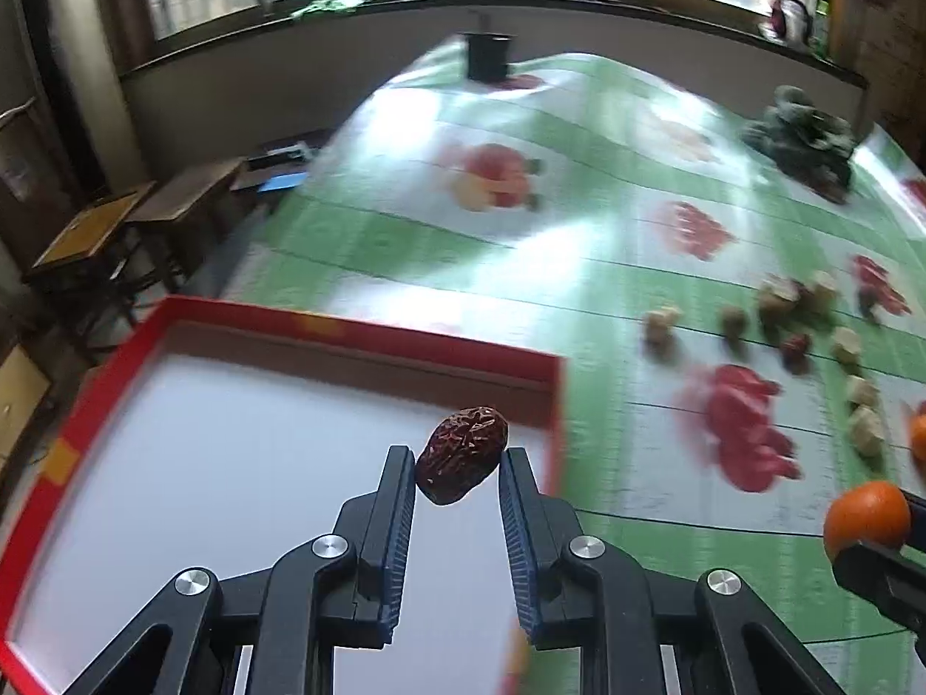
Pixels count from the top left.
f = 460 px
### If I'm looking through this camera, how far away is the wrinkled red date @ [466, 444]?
The z-distance from the camera to the wrinkled red date @ [466, 444] is 4.7 inches.

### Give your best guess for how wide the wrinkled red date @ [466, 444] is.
In reality, the wrinkled red date @ [466, 444] is 0.7 inches wide.

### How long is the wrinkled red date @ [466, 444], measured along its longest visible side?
At full length, the wrinkled red date @ [466, 444] measures close to 1.2 inches.

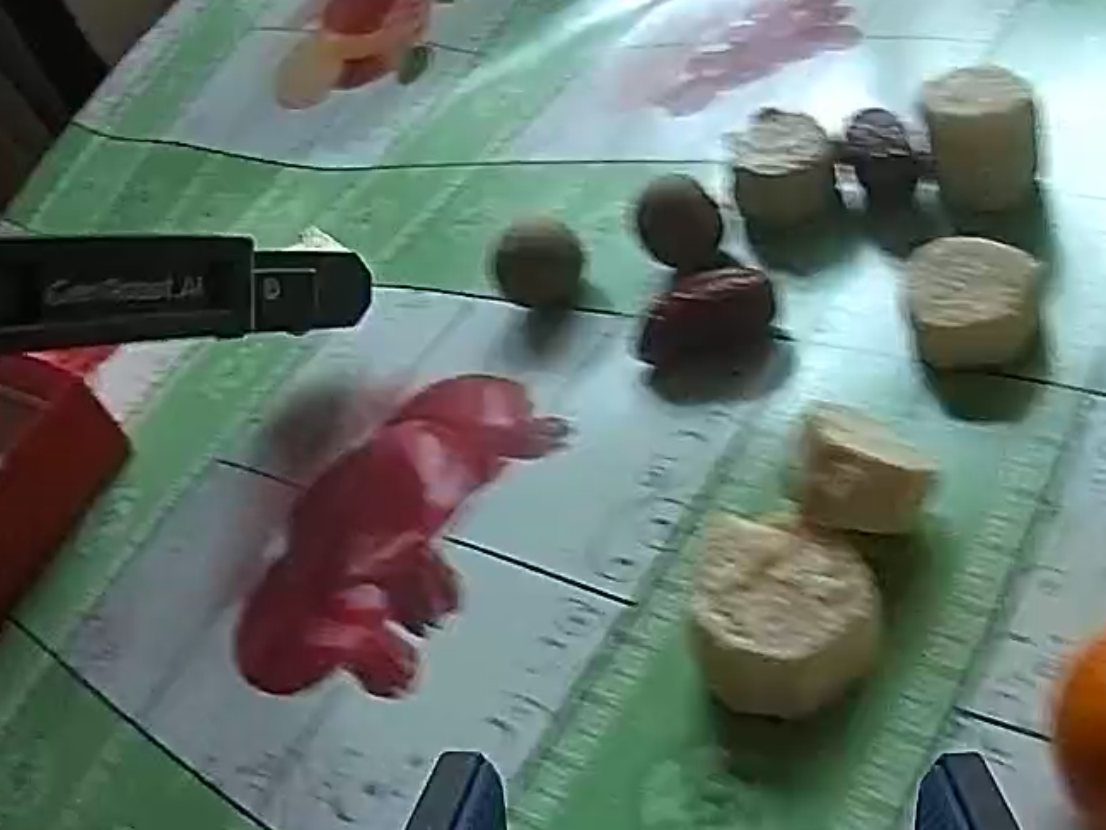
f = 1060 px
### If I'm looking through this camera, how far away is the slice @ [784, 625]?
The z-distance from the camera to the slice @ [784, 625] is 6.1 inches.

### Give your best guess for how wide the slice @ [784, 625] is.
In reality, the slice @ [784, 625] is 1.1 inches wide.

